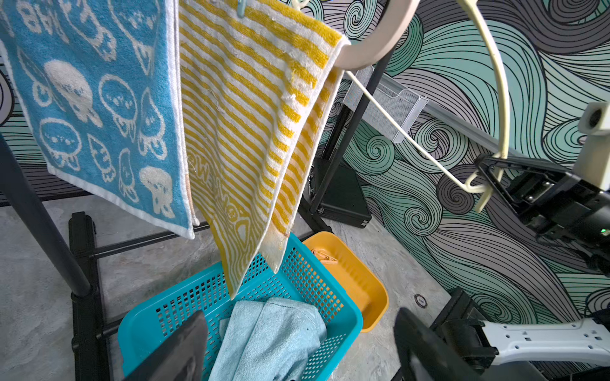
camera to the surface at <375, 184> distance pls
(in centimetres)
about 90.8 centimetres
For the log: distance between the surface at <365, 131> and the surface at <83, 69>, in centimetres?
about 84.7 centimetres
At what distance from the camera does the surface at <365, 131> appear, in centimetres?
about 89.6 centimetres
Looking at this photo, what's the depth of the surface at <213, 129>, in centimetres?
about 31.9 centimetres
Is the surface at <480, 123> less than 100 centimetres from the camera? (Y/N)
Y
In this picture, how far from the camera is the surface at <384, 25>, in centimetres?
about 13.6 centimetres
